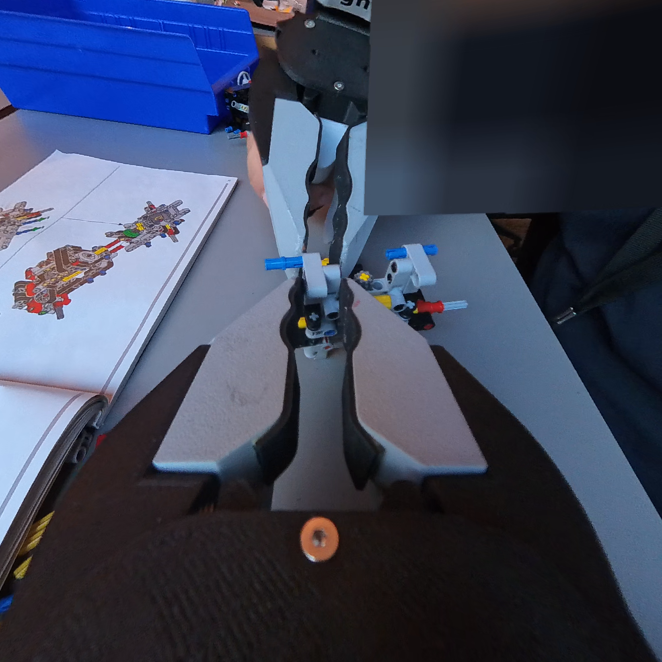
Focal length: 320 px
Between point (26, 399) and point (636, 389), the one more in the foreground is point (26, 399).
Measured from the camera, point (522, 489) is 6.3 centimeters away.
The depth of point (334, 289) is 14.3 centimeters.
The distance of point (26, 399) from point (477, 341) is about 26.7 centimeters.
Measured from the camera, point (88, 477) is 6.2 centimeters away.
Relative to the camera, point (477, 341) sits at a depth of 23.5 centimeters.
